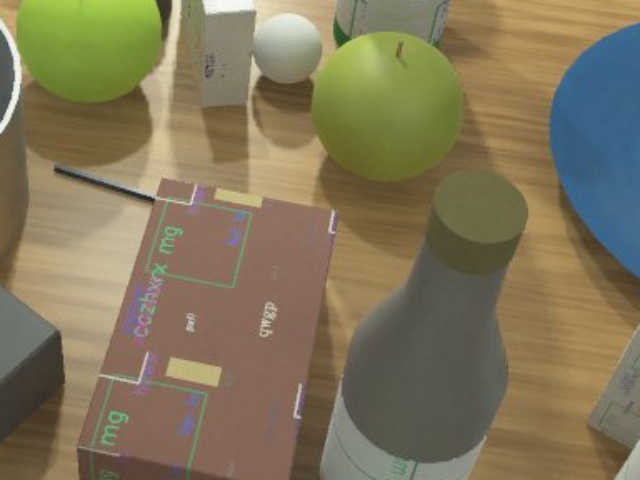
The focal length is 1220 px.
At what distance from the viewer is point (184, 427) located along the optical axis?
522 mm

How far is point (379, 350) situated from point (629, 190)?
12.29 inches

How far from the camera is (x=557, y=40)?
0.791 metres

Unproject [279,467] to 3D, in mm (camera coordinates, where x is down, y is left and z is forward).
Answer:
(95, 17, 516)

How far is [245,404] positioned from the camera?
0.533 m

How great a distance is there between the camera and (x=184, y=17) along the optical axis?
75.1 cm

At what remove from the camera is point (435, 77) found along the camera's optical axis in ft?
2.146

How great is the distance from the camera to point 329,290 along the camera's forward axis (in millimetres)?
651

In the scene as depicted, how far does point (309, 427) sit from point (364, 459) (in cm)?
12.2

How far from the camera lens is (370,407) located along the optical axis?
455 mm

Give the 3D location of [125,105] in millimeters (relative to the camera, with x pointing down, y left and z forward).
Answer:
(-79, 115, 716)

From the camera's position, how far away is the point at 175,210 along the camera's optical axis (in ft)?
1.943
